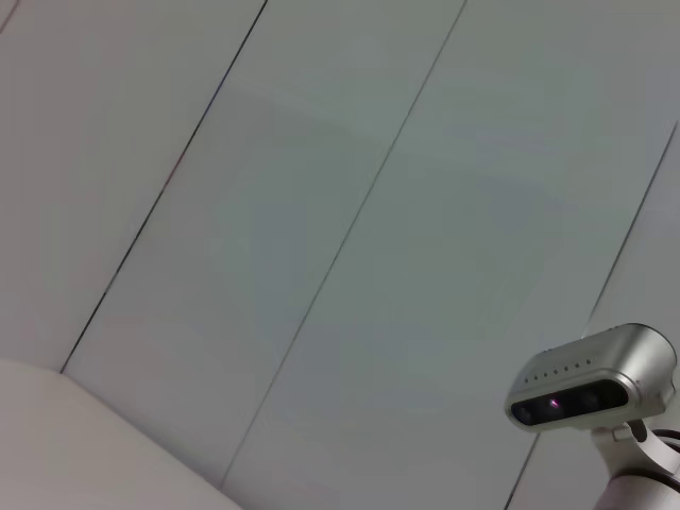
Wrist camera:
Looking through the camera, the point at (394, 172) is about 107 cm away.
The estimated depth of the point at (199, 211) from the camera is 119 cm.
Measured from the camera, the point at (577, 54) is 101 cm away.
